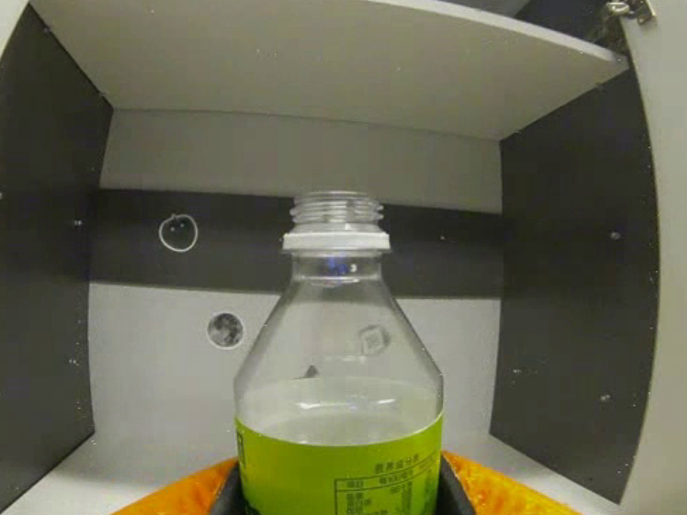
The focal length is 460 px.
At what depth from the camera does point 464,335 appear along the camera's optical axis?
1.803 feet

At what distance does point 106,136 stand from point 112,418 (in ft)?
1.253

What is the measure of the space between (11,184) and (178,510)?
0.296 metres

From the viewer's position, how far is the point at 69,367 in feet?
1.311

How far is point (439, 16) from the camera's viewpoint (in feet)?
0.952

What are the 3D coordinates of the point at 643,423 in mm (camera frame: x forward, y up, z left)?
(274, -148, -236)

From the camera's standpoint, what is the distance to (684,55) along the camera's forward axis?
0.235 meters

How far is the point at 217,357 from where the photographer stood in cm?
49.1

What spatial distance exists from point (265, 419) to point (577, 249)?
386 millimetres

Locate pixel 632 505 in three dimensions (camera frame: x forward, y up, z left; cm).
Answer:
(25.3, -22.5, -23.2)

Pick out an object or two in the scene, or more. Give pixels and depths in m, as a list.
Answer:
- open cabinet (318, 48): 0.350 m
- bottle (340, 479): 0.099 m

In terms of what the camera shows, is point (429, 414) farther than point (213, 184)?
No

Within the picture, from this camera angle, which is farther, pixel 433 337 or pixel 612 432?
pixel 433 337

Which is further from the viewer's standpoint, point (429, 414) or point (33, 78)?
point (33, 78)

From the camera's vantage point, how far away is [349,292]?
0.390 ft

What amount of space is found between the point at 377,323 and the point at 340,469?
0.044m

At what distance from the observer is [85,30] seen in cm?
28.4

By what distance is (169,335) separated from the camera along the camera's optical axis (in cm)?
48.0
